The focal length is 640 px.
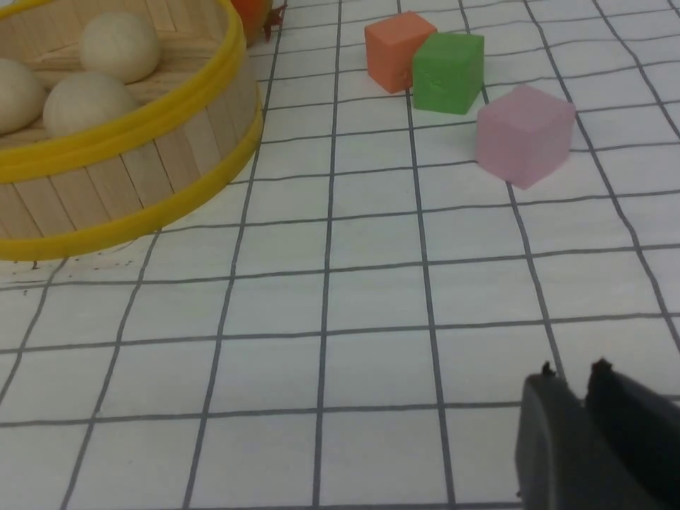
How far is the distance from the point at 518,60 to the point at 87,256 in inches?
11.62

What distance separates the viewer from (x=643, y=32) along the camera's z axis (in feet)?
1.349

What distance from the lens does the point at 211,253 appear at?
0.344 m

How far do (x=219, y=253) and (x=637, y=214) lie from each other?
205mm

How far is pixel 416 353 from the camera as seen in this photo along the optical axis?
26.9 centimetres

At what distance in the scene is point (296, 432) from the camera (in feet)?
0.833

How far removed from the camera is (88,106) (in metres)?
0.358

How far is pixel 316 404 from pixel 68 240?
178 millimetres

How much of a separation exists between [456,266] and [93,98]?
0.223m

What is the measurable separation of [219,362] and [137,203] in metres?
0.109

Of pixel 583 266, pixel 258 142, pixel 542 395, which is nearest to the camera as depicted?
pixel 542 395

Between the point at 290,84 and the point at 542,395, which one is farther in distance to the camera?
the point at 290,84

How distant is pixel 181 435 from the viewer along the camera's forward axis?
0.865ft

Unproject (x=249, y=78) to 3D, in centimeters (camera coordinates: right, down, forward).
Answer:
(-5.6, -10.9, 39.6)

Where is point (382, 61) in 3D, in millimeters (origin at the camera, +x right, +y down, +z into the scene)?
(27, -124, 417)

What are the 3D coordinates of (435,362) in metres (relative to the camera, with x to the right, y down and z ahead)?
(0.039, 0.044, 0.264)

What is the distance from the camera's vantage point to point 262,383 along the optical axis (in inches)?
10.80

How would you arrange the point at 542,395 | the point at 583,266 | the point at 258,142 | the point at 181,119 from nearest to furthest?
1. the point at 542,395
2. the point at 583,266
3. the point at 181,119
4. the point at 258,142

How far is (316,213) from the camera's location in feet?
1.149

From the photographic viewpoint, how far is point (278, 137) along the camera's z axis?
0.412m

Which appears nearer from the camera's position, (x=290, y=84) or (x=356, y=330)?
(x=356, y=330)

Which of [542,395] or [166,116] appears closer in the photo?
[542,395]

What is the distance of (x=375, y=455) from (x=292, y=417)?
0.039 meters
